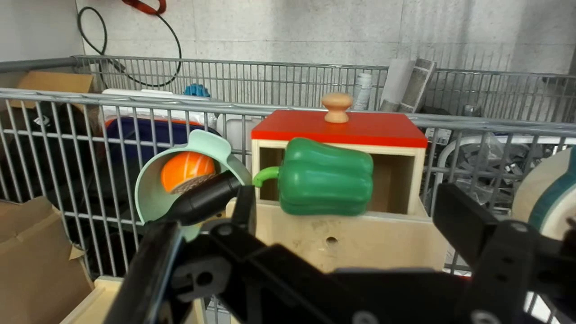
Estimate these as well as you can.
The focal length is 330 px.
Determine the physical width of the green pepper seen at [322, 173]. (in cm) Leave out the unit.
4.5
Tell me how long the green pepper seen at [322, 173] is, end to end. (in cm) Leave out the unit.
6.7
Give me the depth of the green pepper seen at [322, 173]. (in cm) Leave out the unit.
19.0
